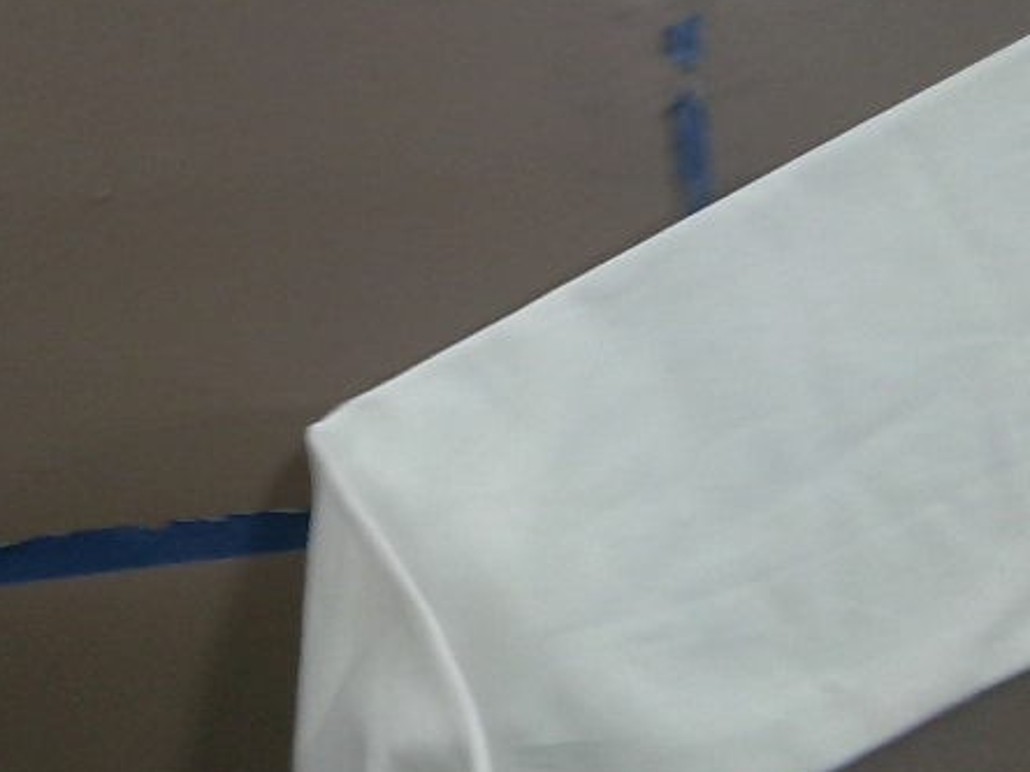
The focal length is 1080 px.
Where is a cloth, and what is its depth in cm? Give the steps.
Location: (787, 481)
Edge pixels: (598, 269), (857, 757)
Apparent span = sqrt((857 - 598)**2 + (757 - 269)**2) = 552 px
Actual span ~ 14.0 cm
Distance from the camera = focal length * actual span / apparent span = 1080 * 14.0 / 552 = 27.4 cm
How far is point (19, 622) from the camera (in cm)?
24.6
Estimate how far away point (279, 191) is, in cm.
26.8
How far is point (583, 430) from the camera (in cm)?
27.0
